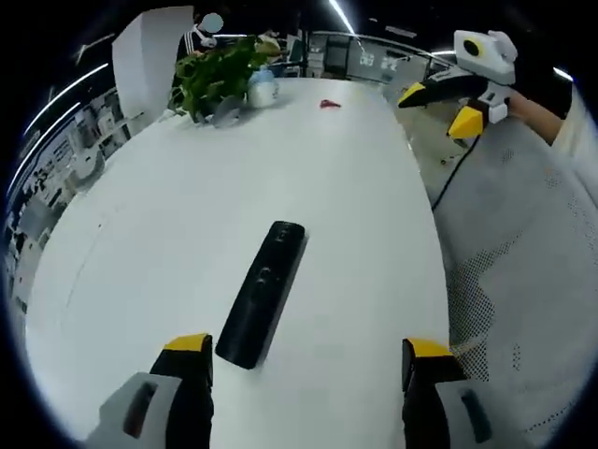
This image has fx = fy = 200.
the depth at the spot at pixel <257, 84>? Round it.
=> 46 cm
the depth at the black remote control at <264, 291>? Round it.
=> 17 cm
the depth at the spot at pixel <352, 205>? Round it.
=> 26 cm
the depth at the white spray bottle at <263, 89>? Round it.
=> 48 cm
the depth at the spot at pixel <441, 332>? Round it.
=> 15 cm
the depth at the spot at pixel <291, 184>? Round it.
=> 28 cm
